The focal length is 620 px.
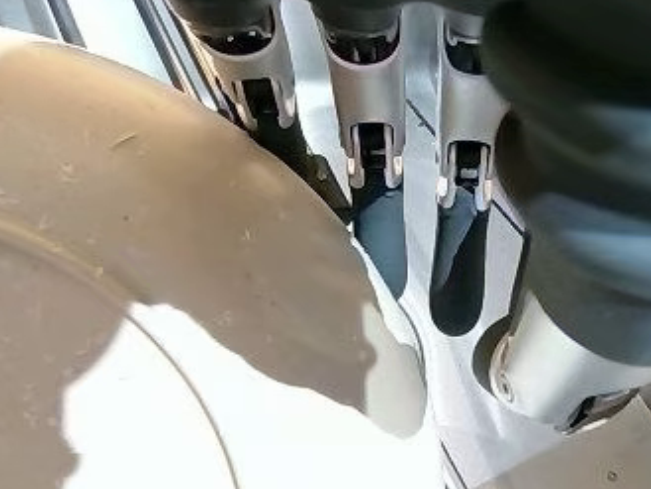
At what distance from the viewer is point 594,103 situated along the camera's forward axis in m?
0.055

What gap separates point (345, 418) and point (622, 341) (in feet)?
0.166

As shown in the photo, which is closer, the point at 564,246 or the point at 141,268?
the point at 564,246

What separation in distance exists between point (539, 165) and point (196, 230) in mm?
66

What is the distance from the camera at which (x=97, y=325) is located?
109mm

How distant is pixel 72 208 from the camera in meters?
0.111

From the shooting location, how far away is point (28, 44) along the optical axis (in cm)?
11.9

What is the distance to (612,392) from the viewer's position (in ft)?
0.273

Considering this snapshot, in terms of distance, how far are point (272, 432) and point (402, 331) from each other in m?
0.030

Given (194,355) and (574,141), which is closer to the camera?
(574,141)

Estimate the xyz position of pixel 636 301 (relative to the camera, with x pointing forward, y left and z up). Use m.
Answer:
(0.067, -0.036, -0.006)

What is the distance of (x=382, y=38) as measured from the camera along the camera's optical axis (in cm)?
11.1

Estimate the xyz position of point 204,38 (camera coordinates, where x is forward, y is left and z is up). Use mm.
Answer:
(108, 18, 32)

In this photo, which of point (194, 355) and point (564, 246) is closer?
point (564, 246)

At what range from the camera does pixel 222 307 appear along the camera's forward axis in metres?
0.109

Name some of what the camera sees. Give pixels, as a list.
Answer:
- cream plate (30, 406)

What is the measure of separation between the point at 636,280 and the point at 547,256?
1.3 cm

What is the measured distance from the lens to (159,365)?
10.8 centimetres
